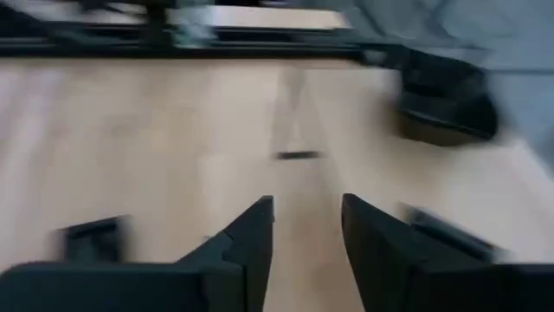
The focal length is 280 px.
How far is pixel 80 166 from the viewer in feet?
1.201

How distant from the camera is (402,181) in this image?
8.52 inches

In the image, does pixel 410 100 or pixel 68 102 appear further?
pixel 68 102

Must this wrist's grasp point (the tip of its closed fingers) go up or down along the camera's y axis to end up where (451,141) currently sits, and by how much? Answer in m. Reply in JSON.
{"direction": "up", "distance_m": 0.032}

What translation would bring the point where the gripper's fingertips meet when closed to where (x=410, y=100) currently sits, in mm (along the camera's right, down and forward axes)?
(92, -63, 108)

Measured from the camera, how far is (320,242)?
345 mm

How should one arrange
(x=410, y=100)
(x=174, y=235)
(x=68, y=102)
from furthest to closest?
(x=68, y=102)
(x=174, y=235)
(x=410, y=100)

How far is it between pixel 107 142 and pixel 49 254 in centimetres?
15.7

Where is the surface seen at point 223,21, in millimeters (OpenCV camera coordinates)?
(-115, -293, 606)

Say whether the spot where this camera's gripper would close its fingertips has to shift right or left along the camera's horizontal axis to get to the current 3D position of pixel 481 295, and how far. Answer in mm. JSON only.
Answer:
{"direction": "right", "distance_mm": 20}

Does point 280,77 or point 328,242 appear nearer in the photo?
point 328,242

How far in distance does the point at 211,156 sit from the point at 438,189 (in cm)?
28.7

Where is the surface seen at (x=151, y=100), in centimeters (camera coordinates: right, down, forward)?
(-20.3, -9.3, 45.6)

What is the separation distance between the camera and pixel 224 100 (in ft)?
1.559

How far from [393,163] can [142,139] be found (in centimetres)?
33.9

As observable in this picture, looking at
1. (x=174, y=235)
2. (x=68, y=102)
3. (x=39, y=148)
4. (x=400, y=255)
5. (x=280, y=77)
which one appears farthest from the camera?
(x=280, y=77)

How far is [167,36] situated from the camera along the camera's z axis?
1.706ft

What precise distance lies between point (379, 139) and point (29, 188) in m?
0.401

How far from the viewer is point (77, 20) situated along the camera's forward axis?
0.516 metres

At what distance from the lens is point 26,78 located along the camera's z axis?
1.478ft

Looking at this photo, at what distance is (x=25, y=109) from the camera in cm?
41.2

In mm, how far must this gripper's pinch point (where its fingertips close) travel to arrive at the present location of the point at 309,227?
257

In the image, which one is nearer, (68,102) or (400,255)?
(400,255)

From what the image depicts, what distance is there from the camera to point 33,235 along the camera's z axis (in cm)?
30.7

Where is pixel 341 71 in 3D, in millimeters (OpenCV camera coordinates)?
(66, -90, 293)

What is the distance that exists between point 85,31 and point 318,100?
0.487 metres

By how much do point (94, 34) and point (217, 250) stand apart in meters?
0.597
